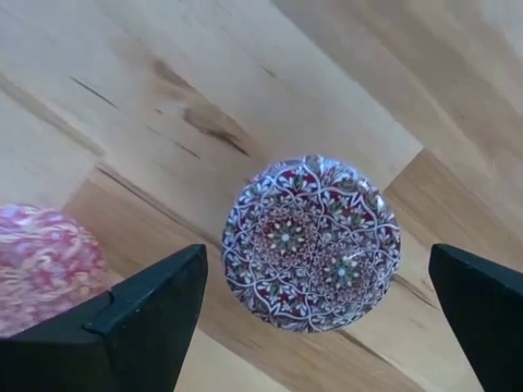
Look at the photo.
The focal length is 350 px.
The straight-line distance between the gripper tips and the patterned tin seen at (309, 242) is 0.4 inches.
